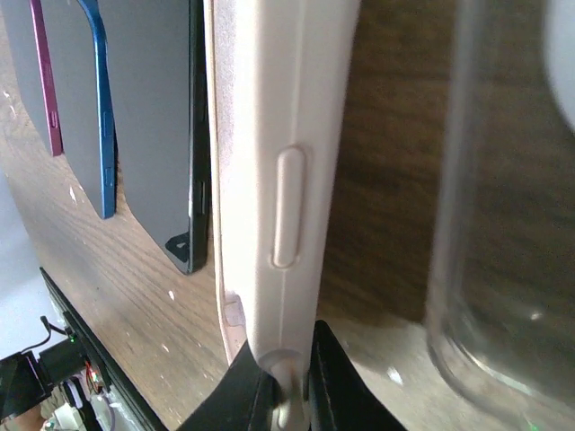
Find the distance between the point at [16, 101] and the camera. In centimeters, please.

~35.9 centimetres

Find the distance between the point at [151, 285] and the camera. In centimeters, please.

~24.4 centimetres

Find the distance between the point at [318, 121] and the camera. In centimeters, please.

~4.8 centimetres

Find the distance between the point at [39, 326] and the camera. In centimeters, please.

~85.1 centimetres

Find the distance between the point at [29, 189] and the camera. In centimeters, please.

~51.1 centimetres

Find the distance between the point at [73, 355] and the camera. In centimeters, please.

~59.2 centimetres

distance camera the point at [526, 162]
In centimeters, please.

~6.2 centimetres

